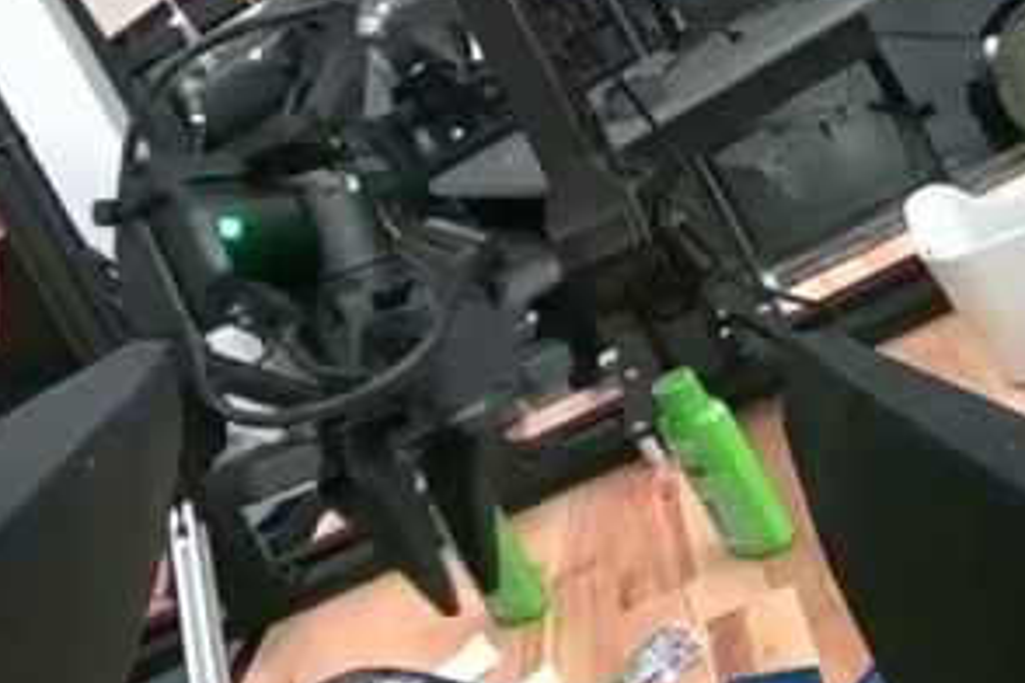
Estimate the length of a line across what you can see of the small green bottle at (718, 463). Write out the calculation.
True span ≈ 10.2 cm
Edges: (665, 373), (772, 553)
Apparent span = √((772 - 665)² + (553 - 373)²) = 209 px
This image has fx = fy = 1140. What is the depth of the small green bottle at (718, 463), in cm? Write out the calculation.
Depth = focal length · true span / apparent span = 1140 · 10.2 / 209 = 55.6 cm
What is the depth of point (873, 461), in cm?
9.1
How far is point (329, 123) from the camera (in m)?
0.516
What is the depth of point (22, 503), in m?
0.072
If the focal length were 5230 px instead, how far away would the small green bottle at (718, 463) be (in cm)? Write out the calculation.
Depth = focal length · true span / apparent span = 5230 · 10.2 / 209 = 255.2 cm
